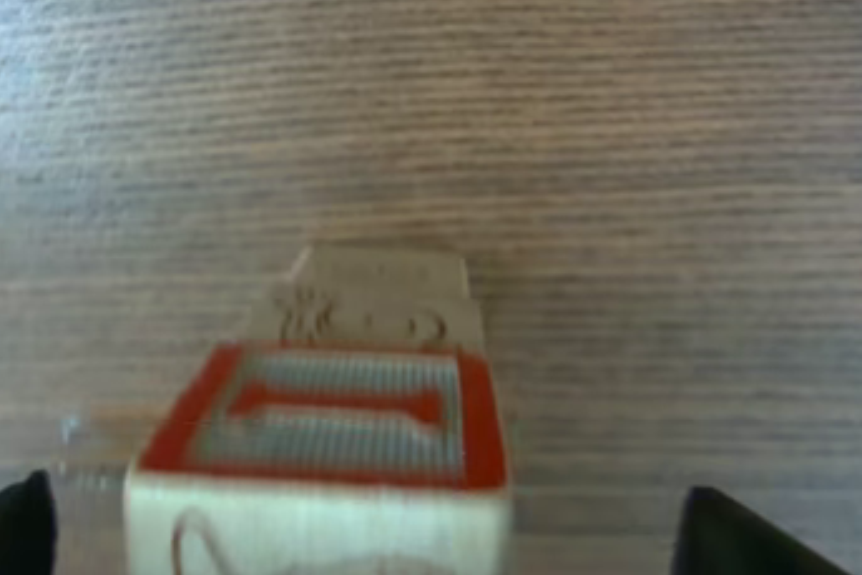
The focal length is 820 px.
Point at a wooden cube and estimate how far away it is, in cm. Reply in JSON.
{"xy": [317, 495], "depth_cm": 6.3}
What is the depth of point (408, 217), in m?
0.149
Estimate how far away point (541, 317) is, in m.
0.151
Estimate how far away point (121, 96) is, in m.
0.150
